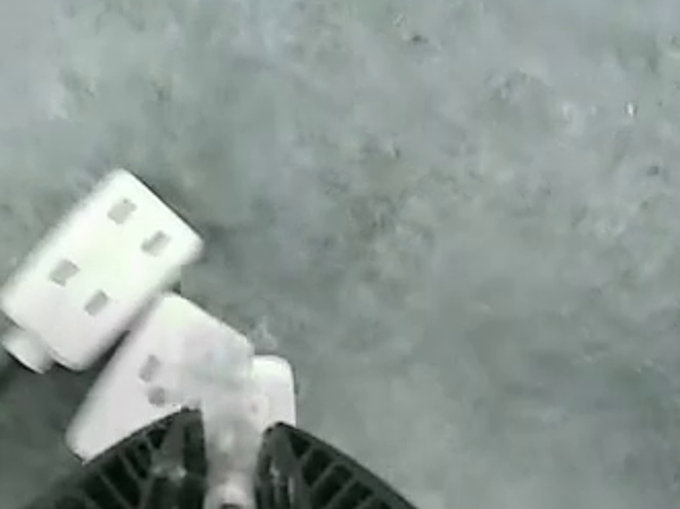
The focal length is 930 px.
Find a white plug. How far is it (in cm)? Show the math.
Pixel: (122, 245)
Opposite edges: (16, 355), (163, 203)
Size in pixels = √((163 - 16)² + (355 - 203)²) = 211 px
Physical size ≈ 5.7 cm
Distance = focal length · physical size / size in pixels = 930 · 5.7 / 211 = 25.1 cm
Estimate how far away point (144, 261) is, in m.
0.244
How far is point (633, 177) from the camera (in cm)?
26.4
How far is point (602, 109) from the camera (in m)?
0.263
